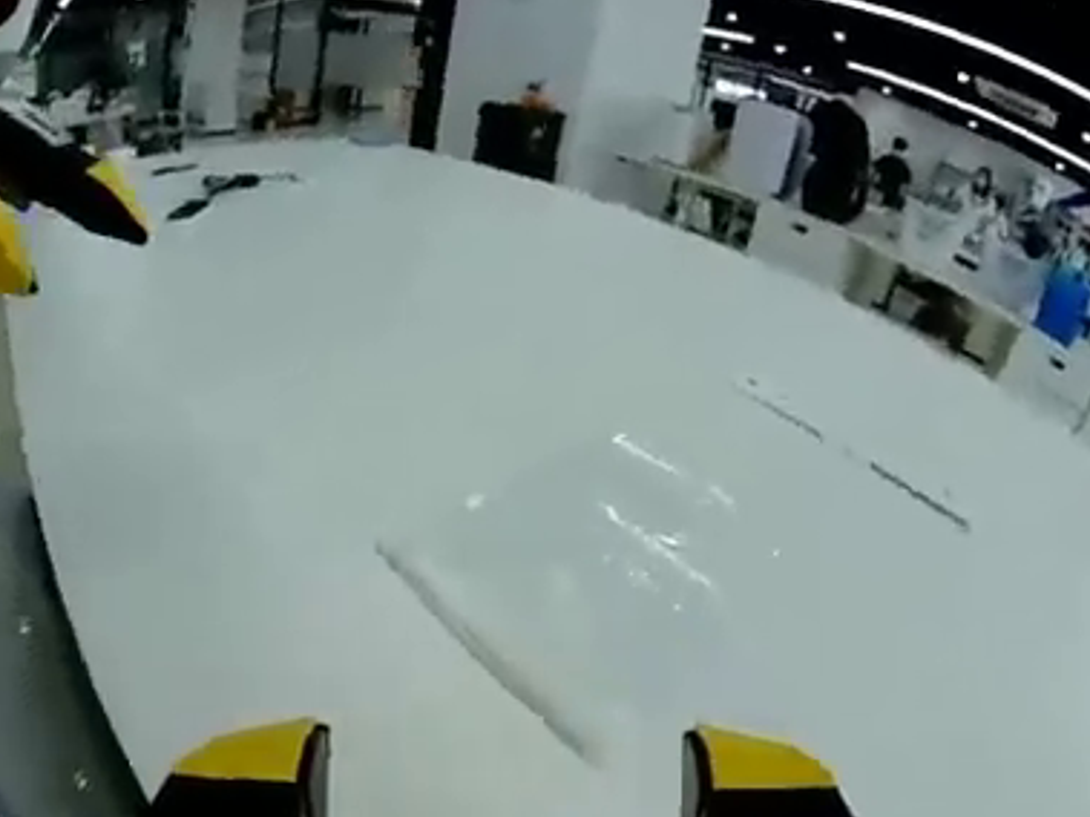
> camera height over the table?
24.4 centimeters
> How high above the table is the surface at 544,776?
0.0 centimeters
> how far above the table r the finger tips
13.0 centimeters
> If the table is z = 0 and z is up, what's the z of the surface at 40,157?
21.1 centimeters
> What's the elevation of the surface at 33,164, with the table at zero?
20.8 centimeters
